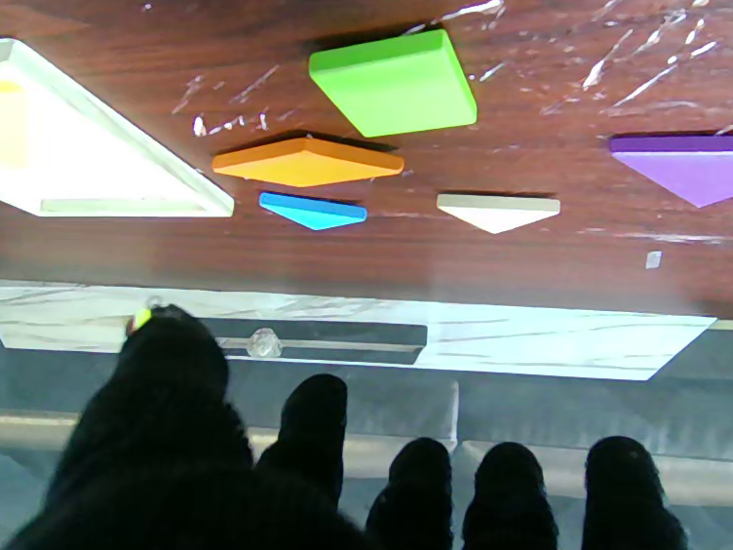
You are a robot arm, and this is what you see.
Question: Suppose the camera faces due south. Is the green square on the west or east side of the purple triangle at (708, 168)?
(A) east
(B) west
Answer: A

Question: If the purple triangle at (708, 168) tows the green square behind it, which way is the pair heading in the image, left or right?
(A) right
(B) left
Answer: A

Question: If someone viewed this photo upside down, would the green square look higher than the blue triangle at (318, 214) to them?
(A) yes
(B) no
Answer: B

Question: Would the green square need a longer hook than the blue triangle at (318, 214) to pull it in to the camera?
(A) no
(B) yes
Answer: A

Question: If the camera were focused on the blue triangle at (318, 214), would switching to the green square mean focusing farther away?
(A) yes
(B) no
Answer: B

